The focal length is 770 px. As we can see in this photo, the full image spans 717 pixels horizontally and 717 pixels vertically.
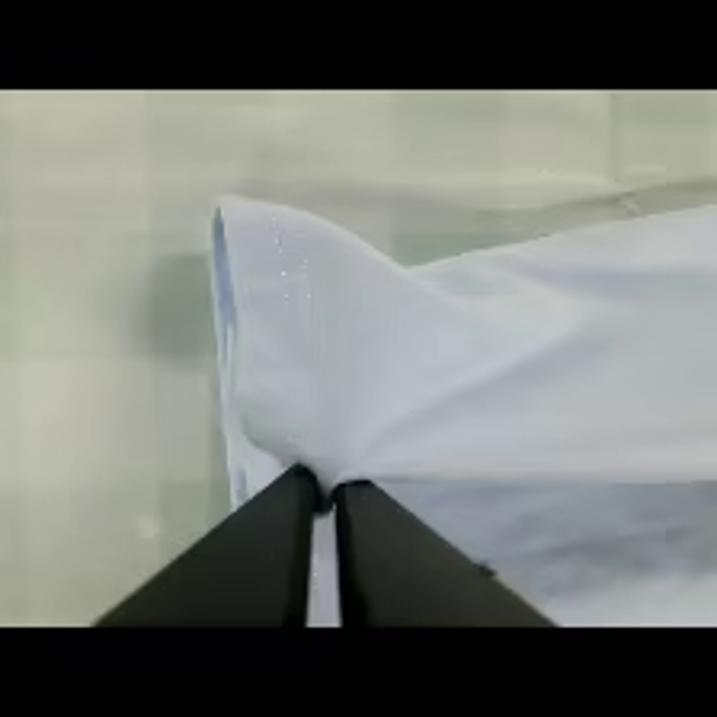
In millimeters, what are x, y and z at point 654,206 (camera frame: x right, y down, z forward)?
(113, -58, 271)

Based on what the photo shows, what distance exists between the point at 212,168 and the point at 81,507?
0.371 feet

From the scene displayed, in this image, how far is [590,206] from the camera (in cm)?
26.6

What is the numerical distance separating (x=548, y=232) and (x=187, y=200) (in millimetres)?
122

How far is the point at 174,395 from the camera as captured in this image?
9.52 inches

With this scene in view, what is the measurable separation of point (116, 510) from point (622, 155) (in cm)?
20.7

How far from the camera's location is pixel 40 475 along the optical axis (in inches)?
9.26

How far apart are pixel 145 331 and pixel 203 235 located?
1.37 inches

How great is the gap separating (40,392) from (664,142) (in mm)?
225

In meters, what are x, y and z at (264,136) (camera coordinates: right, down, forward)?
(-0.022, -0.074, 0.242)

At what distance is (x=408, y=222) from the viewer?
0.25m

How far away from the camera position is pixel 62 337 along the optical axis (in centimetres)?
23.4

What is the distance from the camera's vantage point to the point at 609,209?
26.7 cm

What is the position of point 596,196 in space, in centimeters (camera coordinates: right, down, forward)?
(9.1, -6.0, 26.6)

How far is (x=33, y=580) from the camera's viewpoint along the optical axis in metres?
0.24

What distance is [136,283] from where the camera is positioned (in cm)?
23.7

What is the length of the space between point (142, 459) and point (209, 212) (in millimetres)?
80

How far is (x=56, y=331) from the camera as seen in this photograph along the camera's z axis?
23.3 cm
